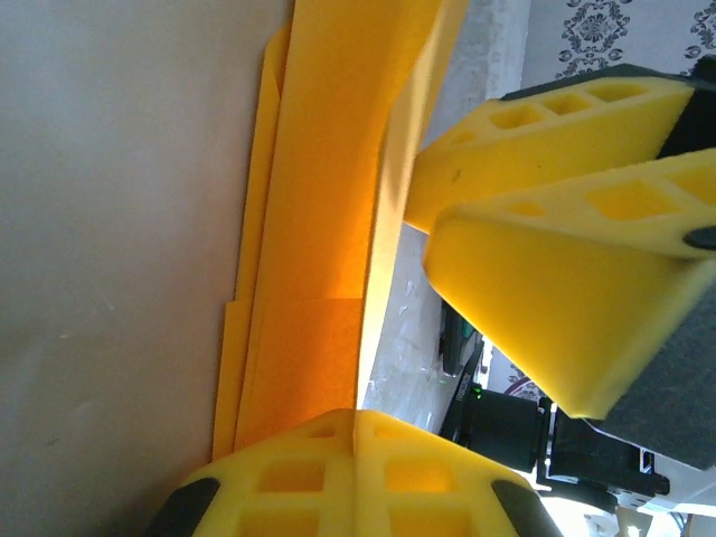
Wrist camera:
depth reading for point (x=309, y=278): 0.085 m
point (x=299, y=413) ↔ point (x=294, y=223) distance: 0.039 m
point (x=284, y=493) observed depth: 0.061 m
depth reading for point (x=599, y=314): 0.064 m
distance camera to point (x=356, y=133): 0.081 m
